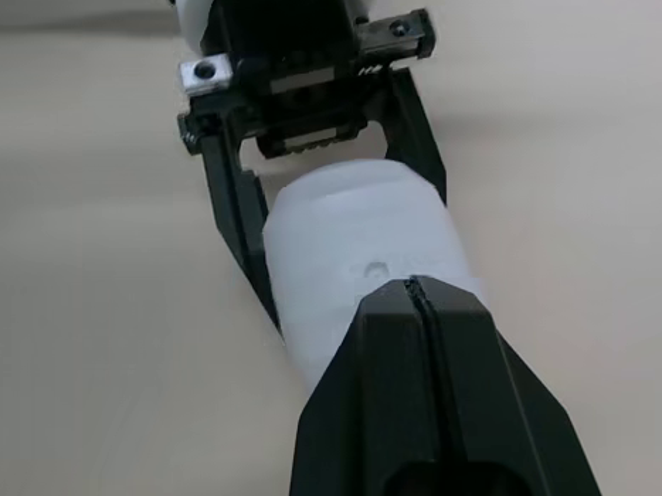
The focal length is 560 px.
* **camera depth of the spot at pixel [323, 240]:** 128 mm
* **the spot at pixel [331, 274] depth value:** 124 mm
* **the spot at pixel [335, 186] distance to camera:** 136 mm
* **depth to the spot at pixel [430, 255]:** 124 mm
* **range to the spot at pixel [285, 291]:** 132 mm
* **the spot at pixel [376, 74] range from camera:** 176 mm
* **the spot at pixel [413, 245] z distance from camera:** 125 mm
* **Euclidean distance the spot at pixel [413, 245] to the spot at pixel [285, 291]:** 32 mm
